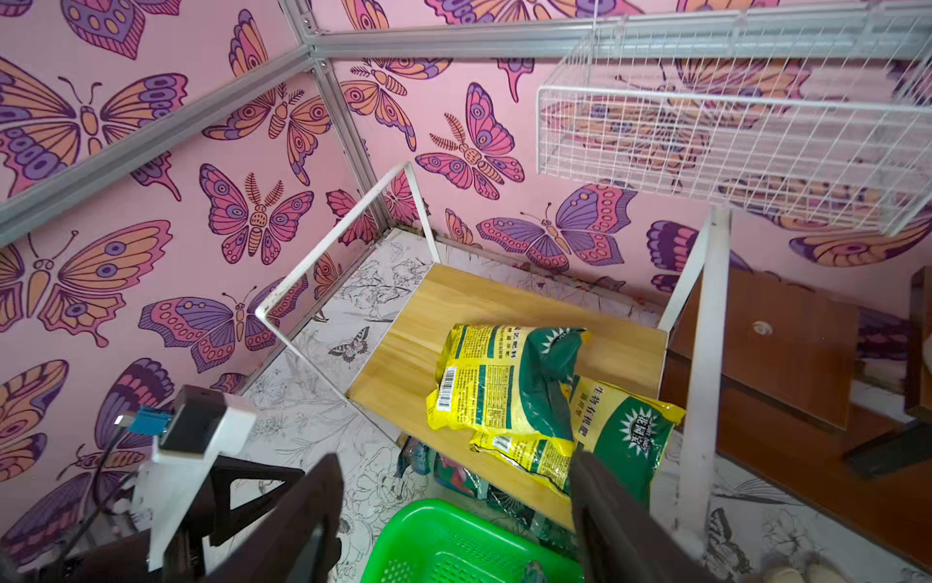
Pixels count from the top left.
Q: In the image from the wrist camera, what shift lines the gripper up on the basket located at x=441, y=545? Answer in centimeters. No need to be exact.
A: Left by 2cm and down by 38cm.
Q: remaining end effector advance to the basket located at x=441, y=545? Answer in centimeters. No need to be exact.
A: About 17cm.
